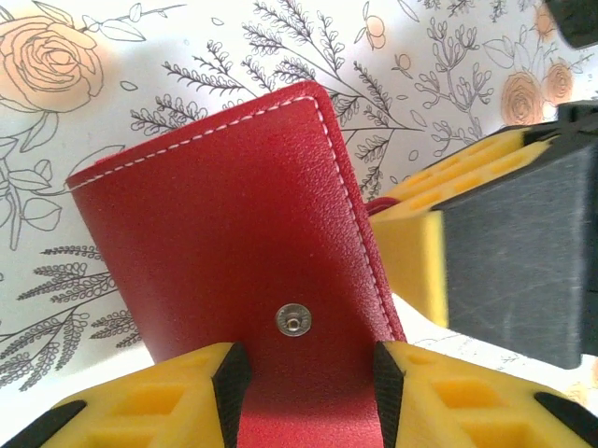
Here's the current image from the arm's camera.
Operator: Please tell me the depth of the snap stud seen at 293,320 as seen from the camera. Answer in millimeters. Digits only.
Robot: 91
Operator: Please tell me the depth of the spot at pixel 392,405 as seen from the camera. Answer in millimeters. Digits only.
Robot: 77
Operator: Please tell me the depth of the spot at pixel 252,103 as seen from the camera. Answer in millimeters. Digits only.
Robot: 78
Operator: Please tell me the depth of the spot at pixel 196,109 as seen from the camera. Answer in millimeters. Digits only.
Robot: 121
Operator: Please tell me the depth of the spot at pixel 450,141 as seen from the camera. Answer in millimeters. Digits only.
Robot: 178
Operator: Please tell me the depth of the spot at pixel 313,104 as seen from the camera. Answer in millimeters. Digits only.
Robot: 80
